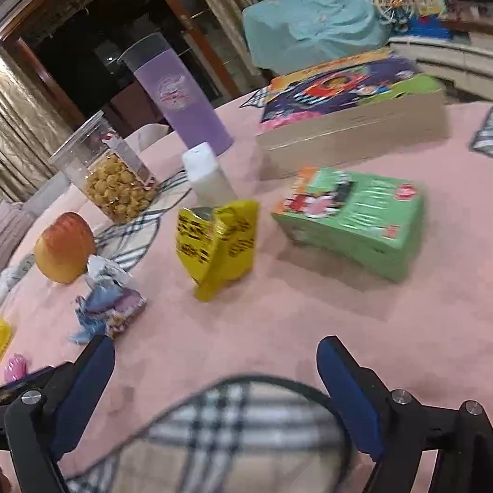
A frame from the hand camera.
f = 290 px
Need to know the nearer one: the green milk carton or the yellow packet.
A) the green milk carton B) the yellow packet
A
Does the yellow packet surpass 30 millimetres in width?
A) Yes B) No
A
